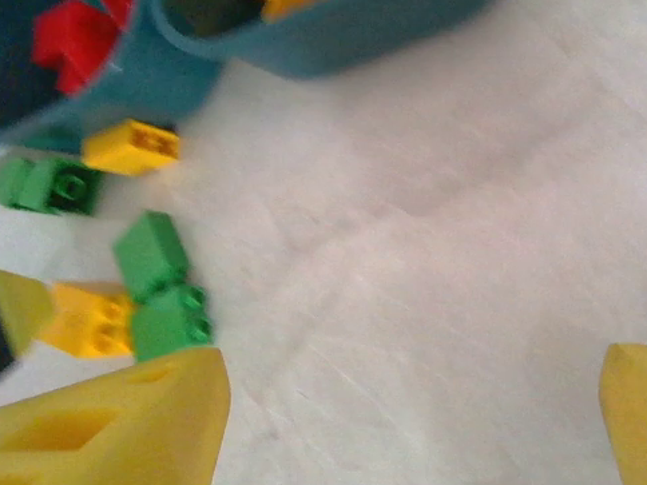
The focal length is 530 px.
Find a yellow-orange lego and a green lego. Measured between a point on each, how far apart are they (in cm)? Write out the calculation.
Yellow-orange lego: pixel (135, 147), depth ≈ 27.4 cm
Green lego: pixel (171, 324), depth ≈ 25.1 cm
Offset across the image ≈ 9.1 cm
Depth offset = 27.4 - 25.1 = 2.3 cm
Distance = √(offset across the image² + depth offset²) = √(9.1² + 2.3²) = 9.4 cm
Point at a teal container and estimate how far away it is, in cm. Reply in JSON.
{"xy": [403, 3], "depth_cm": 19.3}
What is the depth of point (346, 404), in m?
0.217
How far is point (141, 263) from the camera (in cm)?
27.0
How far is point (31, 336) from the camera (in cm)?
19.2
